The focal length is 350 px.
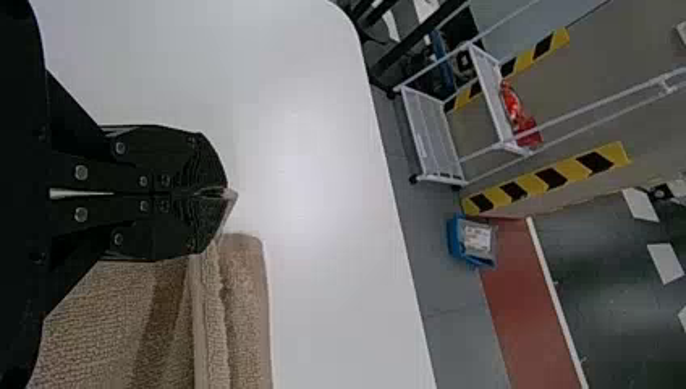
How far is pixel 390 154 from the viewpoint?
5.837 feet

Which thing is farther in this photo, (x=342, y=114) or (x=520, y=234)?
(x=520, y=234)

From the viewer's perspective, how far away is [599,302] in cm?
294.5

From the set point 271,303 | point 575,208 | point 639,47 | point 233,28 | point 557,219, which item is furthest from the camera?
point 575,208

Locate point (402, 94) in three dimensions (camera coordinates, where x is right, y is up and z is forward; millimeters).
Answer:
(339, 564, 2016)

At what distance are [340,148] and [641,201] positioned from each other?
7.30 meters

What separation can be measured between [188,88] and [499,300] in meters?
2.08

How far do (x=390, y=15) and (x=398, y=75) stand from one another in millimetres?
561

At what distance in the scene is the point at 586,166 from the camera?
1564 mm

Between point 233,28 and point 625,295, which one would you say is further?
point 625,295

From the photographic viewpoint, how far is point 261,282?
23.6 centimetres

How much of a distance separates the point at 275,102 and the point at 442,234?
1638mm

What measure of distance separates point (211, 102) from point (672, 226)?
930.4 cm

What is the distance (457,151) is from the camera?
6.763ft

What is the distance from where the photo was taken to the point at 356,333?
0.922ft

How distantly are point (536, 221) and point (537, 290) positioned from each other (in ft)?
2.00

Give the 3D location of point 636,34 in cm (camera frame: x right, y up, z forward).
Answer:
(122.8, 66.1, 145.2)

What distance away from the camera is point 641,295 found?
12.530ft

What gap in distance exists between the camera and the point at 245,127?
11.22 inches

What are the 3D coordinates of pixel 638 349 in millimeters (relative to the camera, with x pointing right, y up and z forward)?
(2682, -1419, 3156)

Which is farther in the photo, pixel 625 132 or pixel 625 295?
pixel 625 295

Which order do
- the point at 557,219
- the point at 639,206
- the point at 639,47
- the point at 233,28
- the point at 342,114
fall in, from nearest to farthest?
1. the point at 233,28
2. the point at 342,114
3. the point at 639,47
4. the point at 557,219
5. the point at 639,206

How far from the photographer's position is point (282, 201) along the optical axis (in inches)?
11.06
